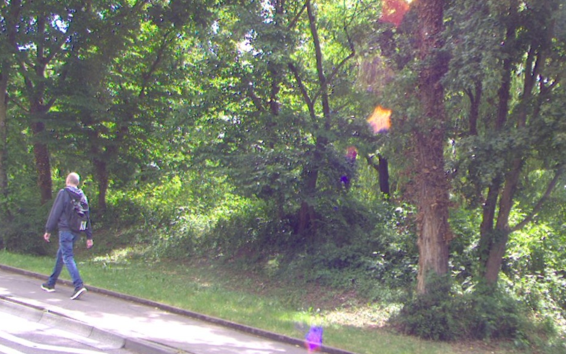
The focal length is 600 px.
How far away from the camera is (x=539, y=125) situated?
8647mm

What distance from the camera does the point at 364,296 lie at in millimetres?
12445

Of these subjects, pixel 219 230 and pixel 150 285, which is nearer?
pixel 150 285

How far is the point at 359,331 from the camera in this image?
9.04m

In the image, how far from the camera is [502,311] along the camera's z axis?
1001 centimetres

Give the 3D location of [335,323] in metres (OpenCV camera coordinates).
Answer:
(0.90, 2.39, 9.89)

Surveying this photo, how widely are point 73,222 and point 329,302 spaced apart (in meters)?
5.40

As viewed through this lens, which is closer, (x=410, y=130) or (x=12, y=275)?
(x=410, y=130)

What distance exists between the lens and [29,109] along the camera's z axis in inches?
880

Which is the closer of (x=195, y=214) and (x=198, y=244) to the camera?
(x=198, y=244)

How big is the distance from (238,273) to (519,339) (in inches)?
283

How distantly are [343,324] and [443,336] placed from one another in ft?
5.56

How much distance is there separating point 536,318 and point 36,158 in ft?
54.2

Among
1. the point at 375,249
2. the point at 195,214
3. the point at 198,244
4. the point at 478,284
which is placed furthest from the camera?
the point at 195,214

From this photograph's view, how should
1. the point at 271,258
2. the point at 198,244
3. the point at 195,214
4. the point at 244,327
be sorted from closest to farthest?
the point at 244,327, the point at 271,258, the point at 198,244, the point at 195,214

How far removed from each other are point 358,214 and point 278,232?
236 centimetres

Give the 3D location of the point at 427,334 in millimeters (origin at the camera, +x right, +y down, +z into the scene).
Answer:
(2330, 2448, 9284)

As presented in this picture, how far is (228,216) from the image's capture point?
18828mm

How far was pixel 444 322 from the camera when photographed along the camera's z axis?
9303mm

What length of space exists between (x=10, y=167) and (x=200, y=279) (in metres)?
6.46

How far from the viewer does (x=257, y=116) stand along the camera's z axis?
15.5 meters

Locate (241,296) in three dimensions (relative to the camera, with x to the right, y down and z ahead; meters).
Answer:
(-0.86, 2.40, 12.30)

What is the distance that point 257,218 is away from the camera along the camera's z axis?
1814 centimetres
